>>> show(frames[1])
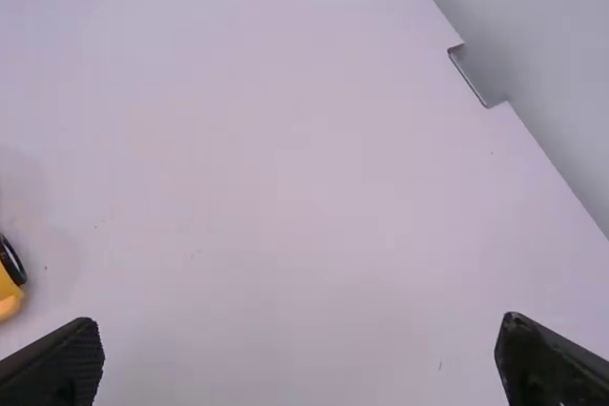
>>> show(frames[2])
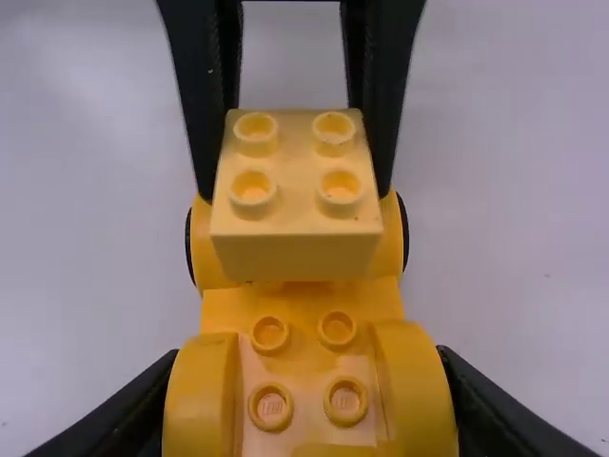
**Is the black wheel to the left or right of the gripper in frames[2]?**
Left

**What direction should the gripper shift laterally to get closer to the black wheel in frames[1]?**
Left

